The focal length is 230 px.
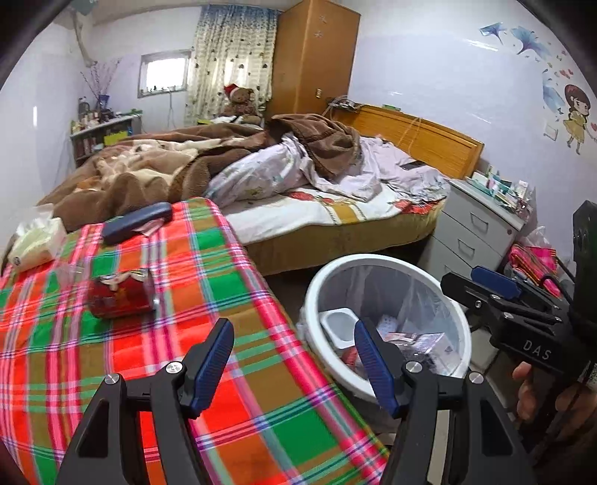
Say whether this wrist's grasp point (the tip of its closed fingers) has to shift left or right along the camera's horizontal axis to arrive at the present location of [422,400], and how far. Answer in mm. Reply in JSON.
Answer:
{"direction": "right", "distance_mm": 41}

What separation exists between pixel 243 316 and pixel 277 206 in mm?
509

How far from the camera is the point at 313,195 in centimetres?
81.4

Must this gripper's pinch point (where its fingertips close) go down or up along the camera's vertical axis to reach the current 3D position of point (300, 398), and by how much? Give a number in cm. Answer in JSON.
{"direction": "down", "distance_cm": 8.9}

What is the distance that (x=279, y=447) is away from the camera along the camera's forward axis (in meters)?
0.14

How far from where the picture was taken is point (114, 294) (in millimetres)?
185

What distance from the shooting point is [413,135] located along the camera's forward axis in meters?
1.22

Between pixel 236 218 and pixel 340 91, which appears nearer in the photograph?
pixel 236 218

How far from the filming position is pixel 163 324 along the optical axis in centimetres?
21.7

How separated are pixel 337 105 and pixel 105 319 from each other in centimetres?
214.3

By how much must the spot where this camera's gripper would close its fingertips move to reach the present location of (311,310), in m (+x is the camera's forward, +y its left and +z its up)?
(0.124, -0.018, -0.020)

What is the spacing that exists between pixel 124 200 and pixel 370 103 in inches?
77.75

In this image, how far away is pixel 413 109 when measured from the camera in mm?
1225

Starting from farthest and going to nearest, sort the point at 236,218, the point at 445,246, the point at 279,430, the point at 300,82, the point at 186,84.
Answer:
the point at 186,84 → the point at 300,82 → the point at 445,246 → the point at 236,218 → the point at 279,430

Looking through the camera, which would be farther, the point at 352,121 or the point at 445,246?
the point at 352,121

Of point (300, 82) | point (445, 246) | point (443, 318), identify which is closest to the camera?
point (443, 318)

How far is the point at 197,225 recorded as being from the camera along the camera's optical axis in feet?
1.22

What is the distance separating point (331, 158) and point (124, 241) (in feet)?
2.83

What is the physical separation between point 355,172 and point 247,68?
2083mm

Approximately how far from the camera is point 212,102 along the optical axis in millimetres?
1923

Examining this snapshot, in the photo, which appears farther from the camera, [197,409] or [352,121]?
[352,121]

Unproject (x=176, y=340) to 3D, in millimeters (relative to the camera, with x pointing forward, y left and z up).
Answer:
(205, 124, -81)

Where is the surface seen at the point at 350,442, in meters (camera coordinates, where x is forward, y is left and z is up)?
(0.149, -0.047, -0.156)

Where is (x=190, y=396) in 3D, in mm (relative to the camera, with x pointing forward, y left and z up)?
(63, 36, -46)

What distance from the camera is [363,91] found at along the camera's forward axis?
1.59 meters

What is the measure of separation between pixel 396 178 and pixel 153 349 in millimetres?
1175

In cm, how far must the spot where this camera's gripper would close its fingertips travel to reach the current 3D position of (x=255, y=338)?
11.2
